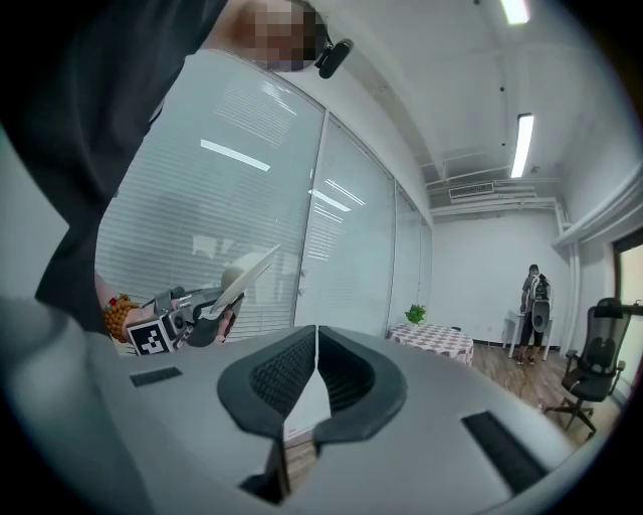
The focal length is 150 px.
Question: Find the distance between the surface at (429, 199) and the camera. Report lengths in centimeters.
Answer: The surface at (429, 199) sits about 293.7 centimeters away.

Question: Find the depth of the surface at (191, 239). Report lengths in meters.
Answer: Estimated at 0.463 meters.

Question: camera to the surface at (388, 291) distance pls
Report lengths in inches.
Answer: Maybe 53.9 inches.

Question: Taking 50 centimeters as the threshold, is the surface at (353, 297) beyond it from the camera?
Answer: yes

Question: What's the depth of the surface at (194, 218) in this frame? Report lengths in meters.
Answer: It's 0.468 meters away.

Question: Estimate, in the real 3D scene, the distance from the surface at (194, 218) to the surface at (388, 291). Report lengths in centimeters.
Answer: Somewhere around 152.7 centimeters.

